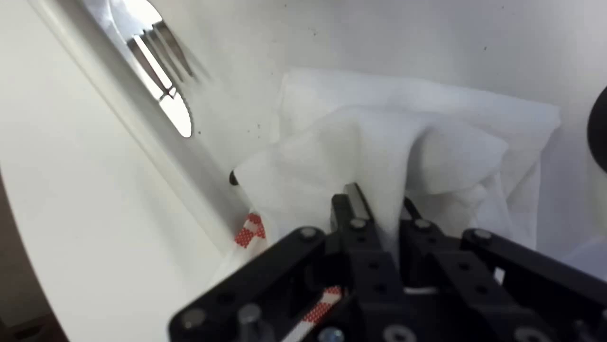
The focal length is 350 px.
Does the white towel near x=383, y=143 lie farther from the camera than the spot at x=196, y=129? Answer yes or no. No.
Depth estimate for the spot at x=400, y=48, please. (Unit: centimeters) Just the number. 20.6
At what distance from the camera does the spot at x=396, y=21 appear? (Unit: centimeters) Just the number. 20.4
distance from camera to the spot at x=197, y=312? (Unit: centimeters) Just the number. 8.5
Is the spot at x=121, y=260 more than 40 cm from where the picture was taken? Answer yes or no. No.
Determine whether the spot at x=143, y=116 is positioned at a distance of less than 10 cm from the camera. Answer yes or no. No.
